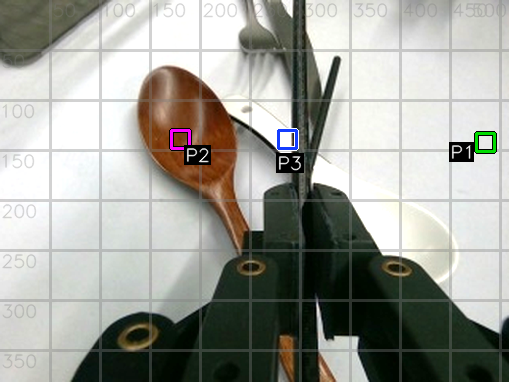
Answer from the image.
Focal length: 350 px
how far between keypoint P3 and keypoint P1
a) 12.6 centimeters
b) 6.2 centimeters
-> a)
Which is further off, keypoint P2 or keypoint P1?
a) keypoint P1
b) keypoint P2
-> a)
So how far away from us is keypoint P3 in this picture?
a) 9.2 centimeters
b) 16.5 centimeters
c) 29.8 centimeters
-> b)
